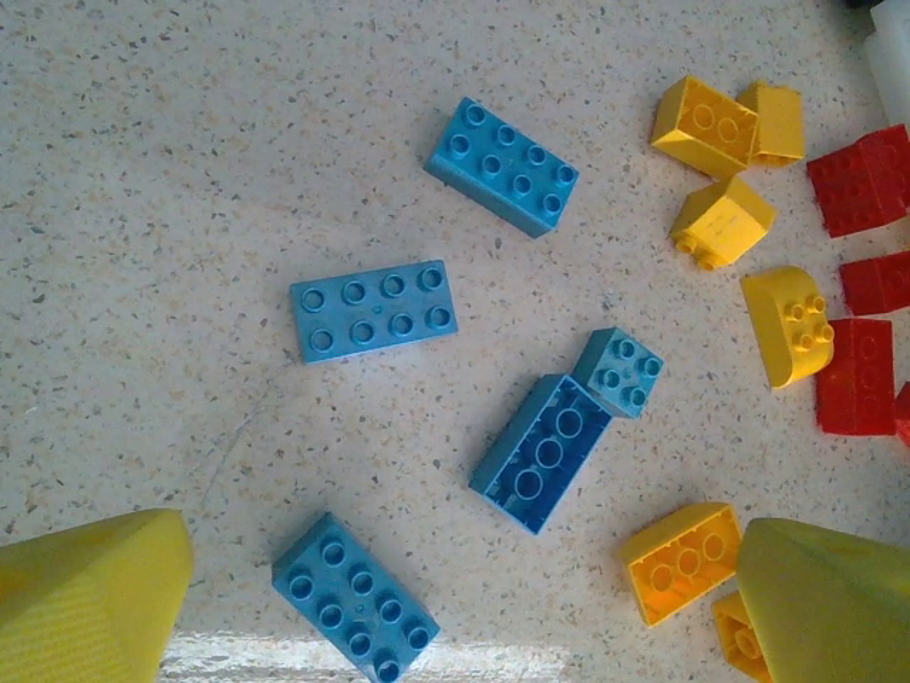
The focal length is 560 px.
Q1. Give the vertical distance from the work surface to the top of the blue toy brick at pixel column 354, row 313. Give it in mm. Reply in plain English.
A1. It reaches 24 millimetres.

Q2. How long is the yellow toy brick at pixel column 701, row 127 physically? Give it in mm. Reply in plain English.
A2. My estimate is 54 millimetres.

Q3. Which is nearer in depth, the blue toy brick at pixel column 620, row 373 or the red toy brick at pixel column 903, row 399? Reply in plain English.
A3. The blue toy brick is closer.

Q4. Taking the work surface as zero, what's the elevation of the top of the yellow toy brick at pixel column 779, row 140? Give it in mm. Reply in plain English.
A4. It reaches 16 millimetres.

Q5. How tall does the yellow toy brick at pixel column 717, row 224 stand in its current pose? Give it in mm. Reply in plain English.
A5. I'd say 32 millimetres.

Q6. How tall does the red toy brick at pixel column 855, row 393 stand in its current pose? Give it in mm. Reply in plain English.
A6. It's 24 millimetres tall.

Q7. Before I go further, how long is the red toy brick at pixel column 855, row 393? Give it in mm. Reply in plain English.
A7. I'd guess 62 millimetres.

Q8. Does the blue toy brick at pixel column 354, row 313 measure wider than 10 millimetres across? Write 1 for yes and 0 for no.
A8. 1

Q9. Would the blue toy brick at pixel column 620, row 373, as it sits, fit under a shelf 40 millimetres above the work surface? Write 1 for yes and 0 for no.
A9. 1

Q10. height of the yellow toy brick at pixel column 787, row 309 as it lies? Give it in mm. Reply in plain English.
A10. It stands 23 millimetres high.

